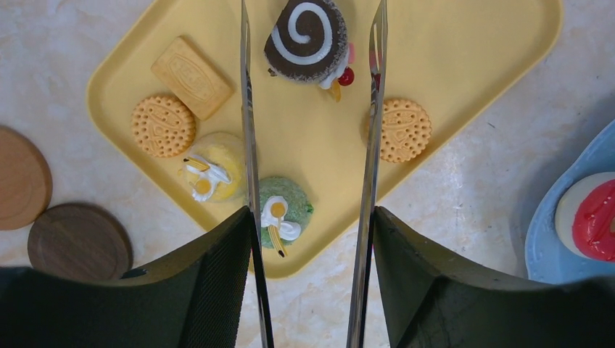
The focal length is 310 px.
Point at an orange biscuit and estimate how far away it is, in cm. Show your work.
Pixel: (163, 126)
Edges: (131, 126), (195, 126)
Size in pixels = 195 - 131 = 64 px
Physical size ≈ 4.9 cm
Depth = focal length · physical size / size in pixels = 310 · 4.9 / 64 = 23.7 cm
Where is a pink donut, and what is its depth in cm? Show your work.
Pixel: (586, 206)
Edges: (584, 178), (584, 257)
Size in pixels = 257 - 178 = 79 px
Physical size ≈ 5.9 cm
Depth = focal length · physical size / size in pixels = 310 · 5.9 / 79 = 23.2 cm
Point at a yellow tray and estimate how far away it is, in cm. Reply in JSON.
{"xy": [466, 43], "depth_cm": 23.0}
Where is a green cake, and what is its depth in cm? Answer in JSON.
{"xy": [276, 185], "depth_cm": 24.1}
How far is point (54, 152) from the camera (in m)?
0.258
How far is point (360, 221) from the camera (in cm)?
26.1
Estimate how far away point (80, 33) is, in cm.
23.8
